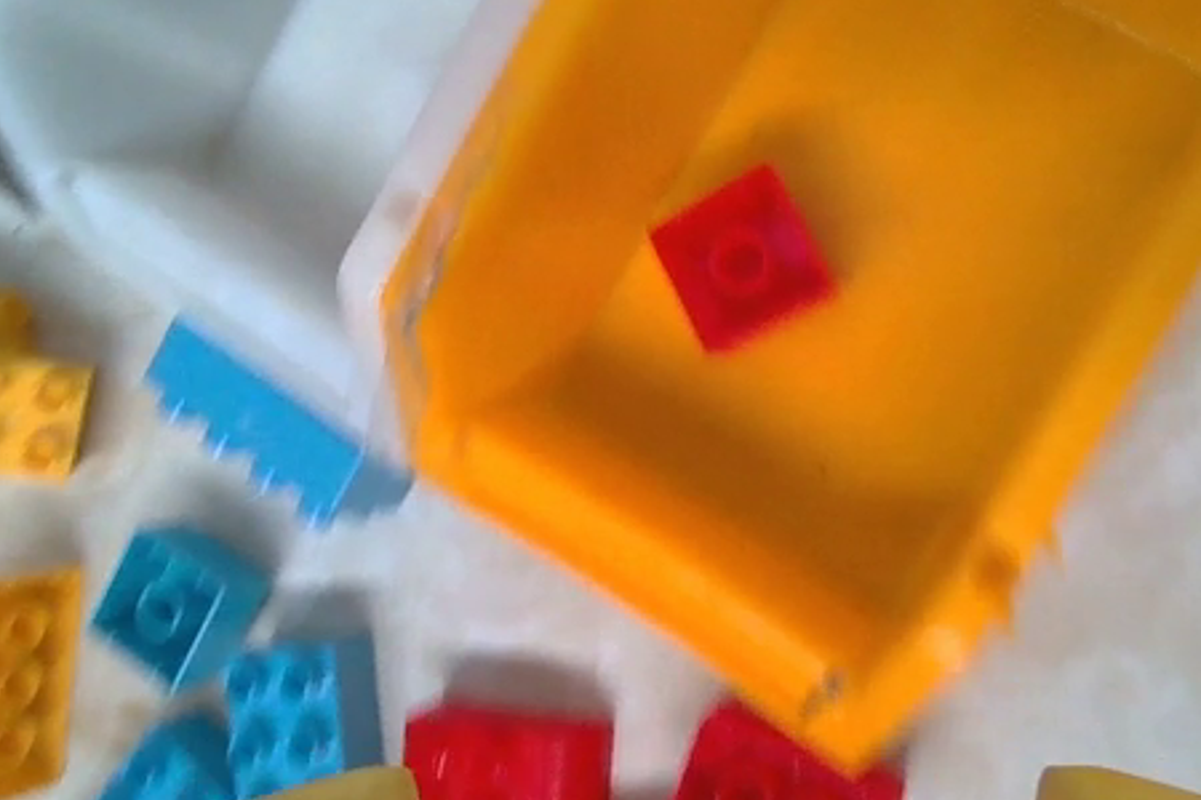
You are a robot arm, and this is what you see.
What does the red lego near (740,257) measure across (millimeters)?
approx. 31 millimeters
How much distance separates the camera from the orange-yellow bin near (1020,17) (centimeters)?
approx. 23.9 centimeters
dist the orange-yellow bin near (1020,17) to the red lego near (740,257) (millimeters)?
approx. 86 millimeters
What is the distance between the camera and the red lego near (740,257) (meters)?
approx. 0.231 meters
